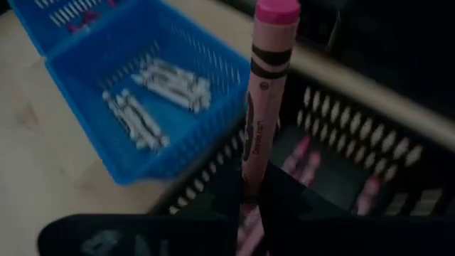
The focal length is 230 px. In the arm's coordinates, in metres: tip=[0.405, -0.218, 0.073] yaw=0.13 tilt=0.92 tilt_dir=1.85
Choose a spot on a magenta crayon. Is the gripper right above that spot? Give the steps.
Magenta crayon: pixel (277, 14)
Going straight down, the gripper lands at: (261, 204)
Offset right in the picture ≈ 0.015 m
Offset up in the picture ≈ 0.001 m
Picture right, in the arm's axes = (cos(yaw), sin(yaw)) = (cos(0.13), sin(0.13)) = (0.992, 0.130)
Picture up, in the arm's axes = (-sin(yaw), cos(yaw)) = (-0.130, 0.992)
Move = offset right × picture right + offset up × picture up = 0.015 × (0.992, 0.130) + 0.001 × (-0.130, 0.992) = (0.015, 0.003) m
Target = tip + move = (0.405, -0.218) + (0.015, 0.003) = (0.420, -0.215) m
Length of the move = √(0.015² + 0.003²) = 0.015 m
Lined up (within 0.02 m)? 0.015 < 0.02, so yes
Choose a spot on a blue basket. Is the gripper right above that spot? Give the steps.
Blue basket: pixel (92, 60)
Going straight down, the gripper lands at: (261, 204)
Offset right in the picture ≈ -0.145 m
Offset up in the picture ≈ 0.129 m
Picture right, in the arm's axes = (cos(yaw), sin(yaw)) = (cos(0.13), sin(0.13)) = (0.992, 0.130)
Picture up, in the arm's axes = (-sin(yaw), cos(yaw)) = (-0.130, 0.992)
Move = offset right × picture right + offset up × picture up = -0.145 × (0.992, 0.130) + 0.129 × (-0.130, 0.992) = (-0.161, 0.109) m
Target = tip + move = (0.405, -0.218) + (-0.161, 0.109) = (0.244, -0.109) m
Length of the move = √((-0.161)² + 0.109²) = 0.194 m
Lined up (within 0.02 m)? 0.194 ≥ 0.02, so no
